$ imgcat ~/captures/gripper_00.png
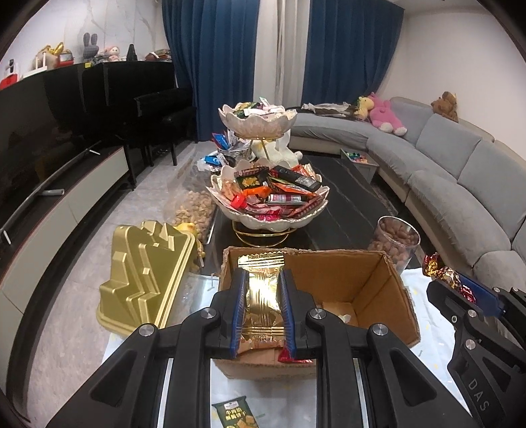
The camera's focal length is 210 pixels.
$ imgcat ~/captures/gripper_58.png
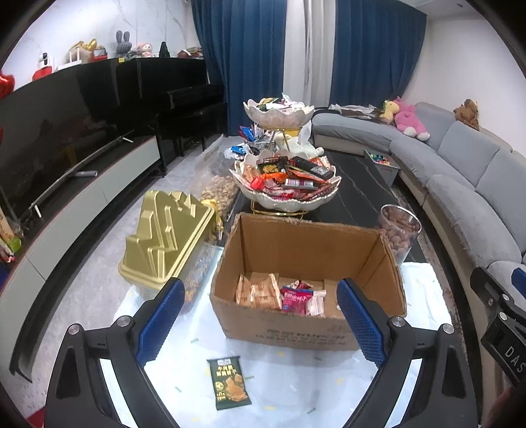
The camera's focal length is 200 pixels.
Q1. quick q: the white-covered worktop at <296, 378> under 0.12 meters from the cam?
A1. Nope

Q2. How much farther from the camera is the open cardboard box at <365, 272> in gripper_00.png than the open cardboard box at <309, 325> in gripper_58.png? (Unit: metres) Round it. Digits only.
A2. 0.08

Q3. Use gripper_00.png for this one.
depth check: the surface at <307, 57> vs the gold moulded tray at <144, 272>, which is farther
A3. surface at <307, 57>

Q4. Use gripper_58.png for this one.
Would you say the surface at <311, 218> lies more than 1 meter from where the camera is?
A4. Nope

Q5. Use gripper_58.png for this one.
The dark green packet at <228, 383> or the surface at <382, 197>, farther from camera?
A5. surface at <382, 197>

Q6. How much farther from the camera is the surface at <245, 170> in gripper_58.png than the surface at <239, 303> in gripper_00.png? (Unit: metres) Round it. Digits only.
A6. 0.42

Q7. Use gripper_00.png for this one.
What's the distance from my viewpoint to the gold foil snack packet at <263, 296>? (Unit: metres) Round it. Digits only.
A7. 0.11

